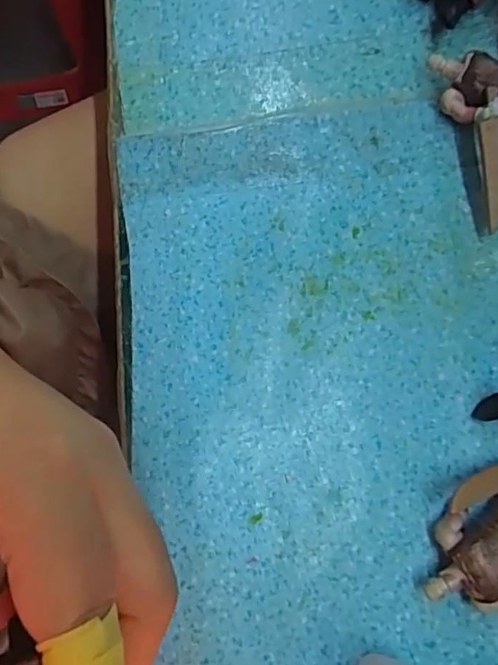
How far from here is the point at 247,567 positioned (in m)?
0.196

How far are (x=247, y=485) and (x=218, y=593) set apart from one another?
39 millimetres

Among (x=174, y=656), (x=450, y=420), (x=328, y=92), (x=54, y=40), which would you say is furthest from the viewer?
(x=54, y=40)

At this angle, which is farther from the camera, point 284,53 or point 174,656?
point 284,53

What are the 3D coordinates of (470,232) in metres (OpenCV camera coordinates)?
(0.093, -0.042, 0.225)

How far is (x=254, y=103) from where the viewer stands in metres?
0.230

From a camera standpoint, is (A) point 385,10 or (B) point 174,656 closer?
(B) point 174,656

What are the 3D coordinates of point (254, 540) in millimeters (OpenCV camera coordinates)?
(2, 77, 198)

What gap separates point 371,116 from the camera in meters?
0.231

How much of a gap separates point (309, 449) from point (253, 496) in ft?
0.092

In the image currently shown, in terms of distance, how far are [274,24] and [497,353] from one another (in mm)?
175

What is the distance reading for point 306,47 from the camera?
0.777 ft

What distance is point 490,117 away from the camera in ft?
0.706

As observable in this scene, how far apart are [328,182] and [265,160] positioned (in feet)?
0.094

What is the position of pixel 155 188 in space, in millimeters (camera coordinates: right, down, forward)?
(-40, -62, 221)

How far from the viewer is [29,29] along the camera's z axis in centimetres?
98.8

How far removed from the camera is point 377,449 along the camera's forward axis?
0.677 feet

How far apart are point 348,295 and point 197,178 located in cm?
8.1

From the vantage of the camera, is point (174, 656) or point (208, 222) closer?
point (174, 656)

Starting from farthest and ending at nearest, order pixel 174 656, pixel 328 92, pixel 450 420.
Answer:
pixel 328 92
pixel 450 420
pixel 174 656

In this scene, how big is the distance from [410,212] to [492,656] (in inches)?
6.70

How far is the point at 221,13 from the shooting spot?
0.779ft

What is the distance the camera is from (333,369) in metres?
0.211
